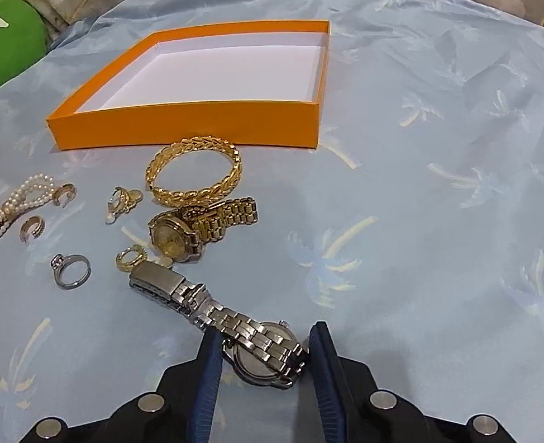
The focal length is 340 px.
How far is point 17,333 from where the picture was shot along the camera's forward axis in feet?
0.43

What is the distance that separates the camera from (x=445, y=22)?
1.150ft

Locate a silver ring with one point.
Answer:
(71, 271)

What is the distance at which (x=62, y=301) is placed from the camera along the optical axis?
0.14 m

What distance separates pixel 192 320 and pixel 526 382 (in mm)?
140

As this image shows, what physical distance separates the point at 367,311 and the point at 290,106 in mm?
120

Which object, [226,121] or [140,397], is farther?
[226,121]

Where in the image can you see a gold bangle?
[193,173]

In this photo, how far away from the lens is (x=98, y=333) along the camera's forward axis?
131 mm

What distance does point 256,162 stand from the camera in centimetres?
20.3

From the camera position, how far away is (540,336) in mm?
112

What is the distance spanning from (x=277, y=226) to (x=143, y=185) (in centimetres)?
8.9

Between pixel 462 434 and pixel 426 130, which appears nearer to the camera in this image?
pixel 462 434

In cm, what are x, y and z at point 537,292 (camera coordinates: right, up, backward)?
(12.8, -3.0, -12.7)

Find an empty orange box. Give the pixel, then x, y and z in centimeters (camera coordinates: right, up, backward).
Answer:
[186, 127], at (-5.4, 6.1, -21.2)

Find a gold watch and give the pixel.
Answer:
(197, 220)

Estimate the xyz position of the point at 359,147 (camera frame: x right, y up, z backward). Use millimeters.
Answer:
(55, 47, -209)

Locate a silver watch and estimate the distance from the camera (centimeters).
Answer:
(264, 351), 11.3 centimeters

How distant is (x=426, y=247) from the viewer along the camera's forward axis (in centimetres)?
15.1

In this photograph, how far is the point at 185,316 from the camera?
0.13m

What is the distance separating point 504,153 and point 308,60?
0.665 ft

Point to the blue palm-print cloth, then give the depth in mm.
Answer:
[516,239], 150 mm

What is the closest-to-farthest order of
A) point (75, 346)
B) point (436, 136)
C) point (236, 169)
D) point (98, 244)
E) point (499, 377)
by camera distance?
point (499, 377) → point (75, 346) → point (98, 244) → point (236, 169) → point (436, 136)
